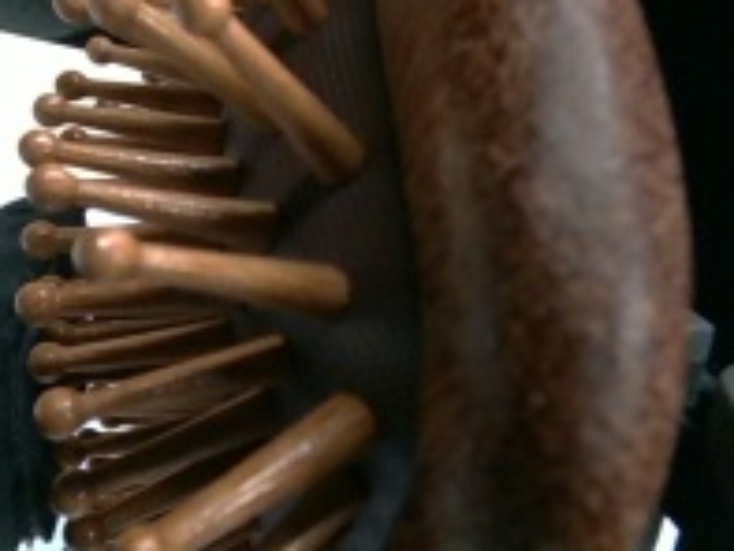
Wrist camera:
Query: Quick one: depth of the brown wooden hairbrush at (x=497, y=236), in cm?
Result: 5 cm.
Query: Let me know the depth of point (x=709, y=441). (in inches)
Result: 3 in.
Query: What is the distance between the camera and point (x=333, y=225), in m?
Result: 0.07 m.
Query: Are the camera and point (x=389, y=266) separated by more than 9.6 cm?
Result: Nope.
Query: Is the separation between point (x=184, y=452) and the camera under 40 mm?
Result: Nope.
